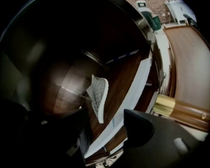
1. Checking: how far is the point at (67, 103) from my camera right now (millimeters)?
375 mm or so.
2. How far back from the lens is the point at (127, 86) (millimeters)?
I'd estimate 131 mm.
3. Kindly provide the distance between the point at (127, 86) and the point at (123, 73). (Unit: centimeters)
Around 5.6 cm.
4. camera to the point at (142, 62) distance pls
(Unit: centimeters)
The camera is 12.1 cm from the point at (142, 62).
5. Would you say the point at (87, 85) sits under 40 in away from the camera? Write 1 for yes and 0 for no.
1
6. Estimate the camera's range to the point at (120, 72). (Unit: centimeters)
Roughly 18.9 cm from the viewpoint.
